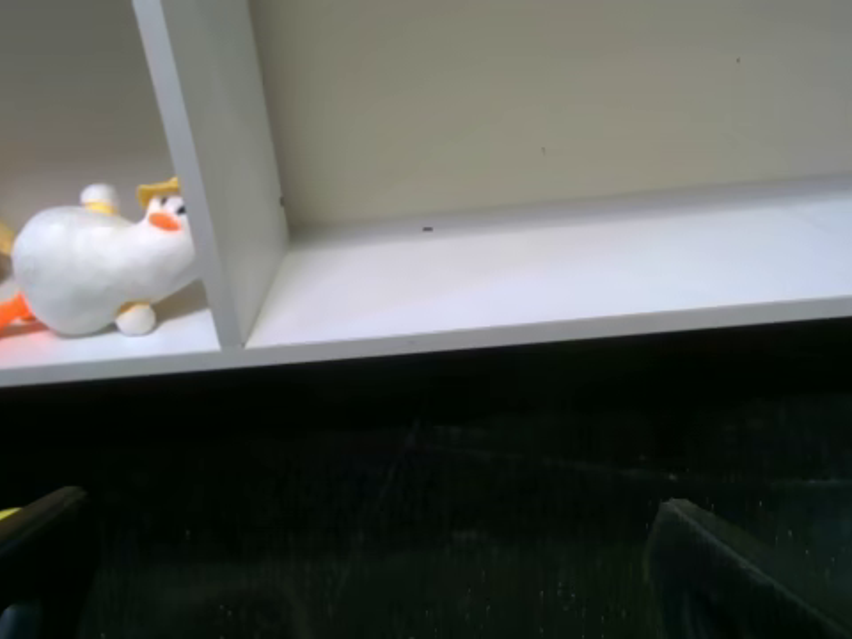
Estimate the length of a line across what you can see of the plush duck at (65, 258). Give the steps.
True span ~ 7.3 cm
Endpoints: (61, 207), (72, 335)
Apparent span = sqrt((72 - 61)**2 + (335 - 207)**2) = 128 px
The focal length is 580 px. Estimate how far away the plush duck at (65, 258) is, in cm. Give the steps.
Distance from the camera = focal length * true span / apparent span = 580 * 7.3 / 128 = 33.1 cm
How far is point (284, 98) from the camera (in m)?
0.42
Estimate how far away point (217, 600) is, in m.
0.28
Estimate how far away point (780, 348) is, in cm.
41.1
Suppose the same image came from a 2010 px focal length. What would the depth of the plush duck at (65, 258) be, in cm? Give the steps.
Distance from the camera = focal length * true span / apparent span = 2010 * 7.3 / 128 = 114.6 cm
